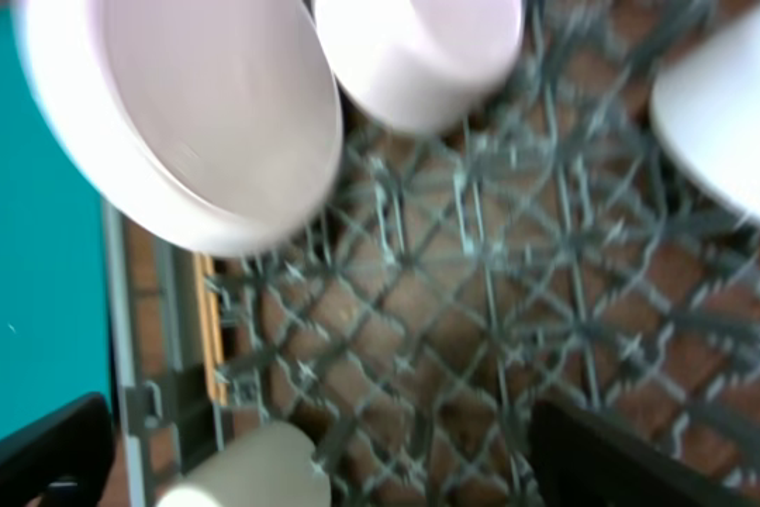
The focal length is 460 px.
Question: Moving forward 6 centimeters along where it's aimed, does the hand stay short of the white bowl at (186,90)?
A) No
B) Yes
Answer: B) Yes

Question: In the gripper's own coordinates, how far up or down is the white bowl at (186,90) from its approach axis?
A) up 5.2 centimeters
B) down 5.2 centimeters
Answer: A) up 5.2 centimeters

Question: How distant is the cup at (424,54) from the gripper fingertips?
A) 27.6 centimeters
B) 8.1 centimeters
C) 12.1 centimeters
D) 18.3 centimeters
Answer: D) 18.3 centimeters

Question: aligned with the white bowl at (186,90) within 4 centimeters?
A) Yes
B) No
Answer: B) No

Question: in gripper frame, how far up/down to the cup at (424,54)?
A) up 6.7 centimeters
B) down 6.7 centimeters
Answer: A) up 6.7 centimeters

